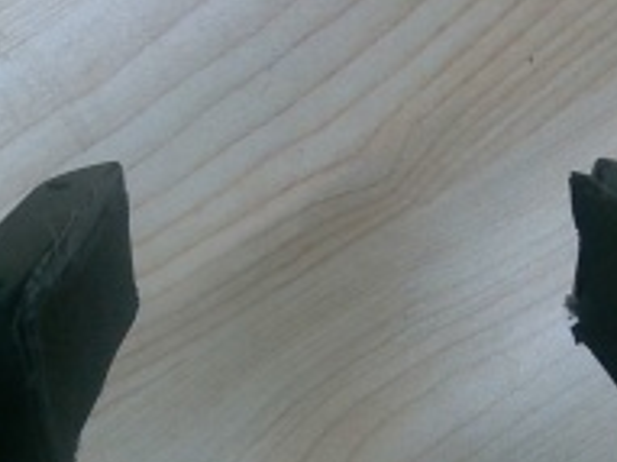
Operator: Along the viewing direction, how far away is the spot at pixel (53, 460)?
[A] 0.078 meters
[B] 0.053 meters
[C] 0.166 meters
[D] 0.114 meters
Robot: [A] 0.078 meters
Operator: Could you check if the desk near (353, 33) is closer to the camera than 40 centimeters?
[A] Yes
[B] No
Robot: [A] Yes
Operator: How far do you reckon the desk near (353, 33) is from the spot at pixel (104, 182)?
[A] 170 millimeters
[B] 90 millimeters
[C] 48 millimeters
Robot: [B] 90 millimeters
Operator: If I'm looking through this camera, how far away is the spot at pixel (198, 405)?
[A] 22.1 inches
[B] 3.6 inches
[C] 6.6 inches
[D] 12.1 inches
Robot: [C] 6.6 inches
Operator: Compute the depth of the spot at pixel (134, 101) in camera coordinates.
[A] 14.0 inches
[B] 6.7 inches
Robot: [B] 6.7 inches
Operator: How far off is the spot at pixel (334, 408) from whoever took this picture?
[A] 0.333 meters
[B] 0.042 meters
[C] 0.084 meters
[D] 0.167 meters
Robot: [D] 0.167 meters
